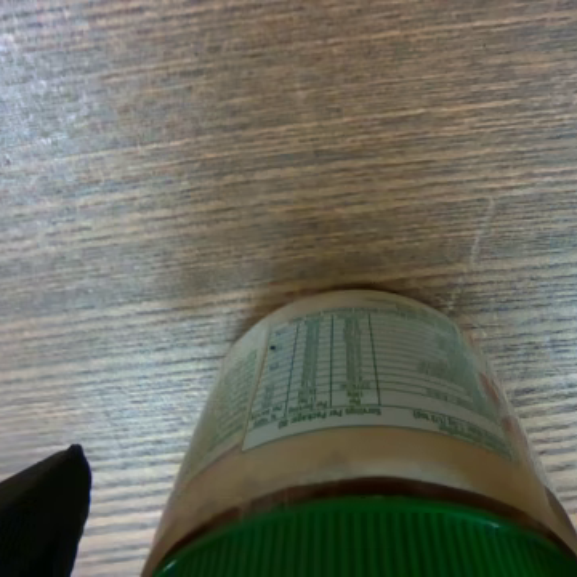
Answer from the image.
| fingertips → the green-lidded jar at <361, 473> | 29 mm |
